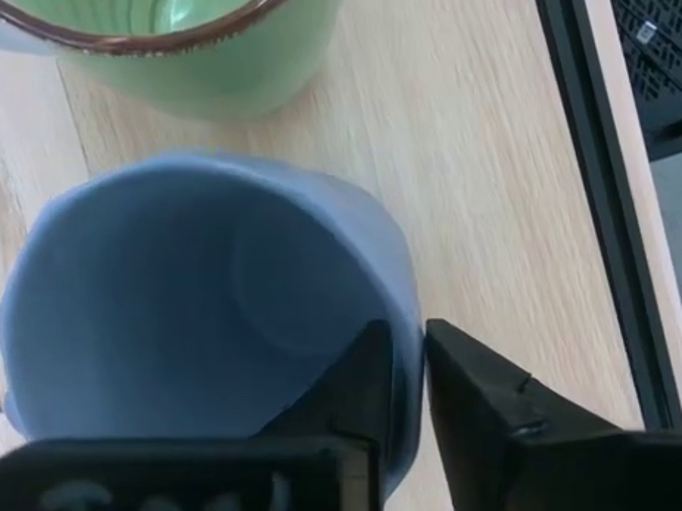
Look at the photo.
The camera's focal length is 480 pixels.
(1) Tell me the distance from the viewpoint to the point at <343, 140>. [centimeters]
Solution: approx. 20.3 centimeters
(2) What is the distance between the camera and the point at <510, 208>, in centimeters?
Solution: approx. 20.1 centimeters
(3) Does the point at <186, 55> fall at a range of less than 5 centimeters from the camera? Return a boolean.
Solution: false
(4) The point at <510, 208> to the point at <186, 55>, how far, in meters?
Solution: approx. 0.149 meters
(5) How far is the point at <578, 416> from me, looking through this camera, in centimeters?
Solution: approx. 6.2 centimeters
